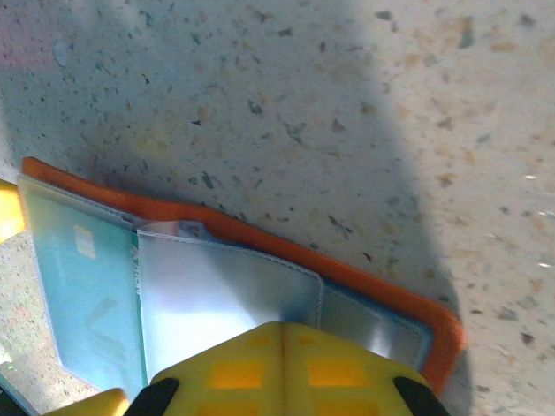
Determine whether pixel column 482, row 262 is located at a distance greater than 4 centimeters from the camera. yes
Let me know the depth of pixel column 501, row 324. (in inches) 2.7 inches
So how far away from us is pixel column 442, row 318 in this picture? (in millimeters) 72 millimeters
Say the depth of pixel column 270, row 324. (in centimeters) 8.6 centimeters
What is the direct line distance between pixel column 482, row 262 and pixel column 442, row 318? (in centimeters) 1.5 centimeters
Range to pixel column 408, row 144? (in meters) 0.067 meters
